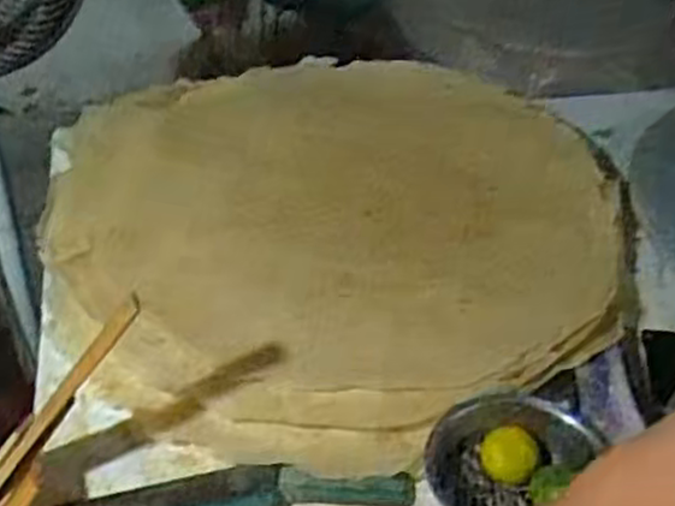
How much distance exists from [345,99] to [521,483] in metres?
0.592

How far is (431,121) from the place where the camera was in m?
1.223

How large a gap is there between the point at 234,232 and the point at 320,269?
5.10 inches

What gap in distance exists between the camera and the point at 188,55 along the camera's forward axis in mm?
2326

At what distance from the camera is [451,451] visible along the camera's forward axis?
2.740 feet

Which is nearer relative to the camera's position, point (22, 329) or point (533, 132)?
point (533, 132)

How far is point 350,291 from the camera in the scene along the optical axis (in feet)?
3.277

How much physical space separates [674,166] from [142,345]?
2.460ft

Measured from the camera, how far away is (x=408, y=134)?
1.194 meters

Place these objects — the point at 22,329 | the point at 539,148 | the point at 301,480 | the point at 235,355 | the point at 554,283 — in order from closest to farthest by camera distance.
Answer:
the point at 301,480 → the point at 235,355 → the point at 554,283 → the point at 539,148 → the point at 22,329

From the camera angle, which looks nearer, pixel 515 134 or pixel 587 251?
pixel 587 251

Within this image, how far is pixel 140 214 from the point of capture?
105.1cm

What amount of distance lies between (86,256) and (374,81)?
0.484 metres

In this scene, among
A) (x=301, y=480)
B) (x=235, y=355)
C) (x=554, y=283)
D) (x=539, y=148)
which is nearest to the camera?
(x=301, y=480)

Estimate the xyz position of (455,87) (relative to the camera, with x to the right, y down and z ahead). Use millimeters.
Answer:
(164, -232, 1292)

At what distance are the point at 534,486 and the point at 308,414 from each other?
0.216 metres

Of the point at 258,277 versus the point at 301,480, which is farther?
the point at 258,277

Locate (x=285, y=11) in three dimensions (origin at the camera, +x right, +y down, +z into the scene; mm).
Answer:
(-128, -599, 2277)

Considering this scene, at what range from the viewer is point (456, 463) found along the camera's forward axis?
838mm

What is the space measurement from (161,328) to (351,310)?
202mm

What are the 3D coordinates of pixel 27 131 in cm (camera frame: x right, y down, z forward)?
(-88.4, -34.6, 259.3)

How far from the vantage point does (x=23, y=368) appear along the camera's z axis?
4.887 ft

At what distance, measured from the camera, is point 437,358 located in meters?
0.949
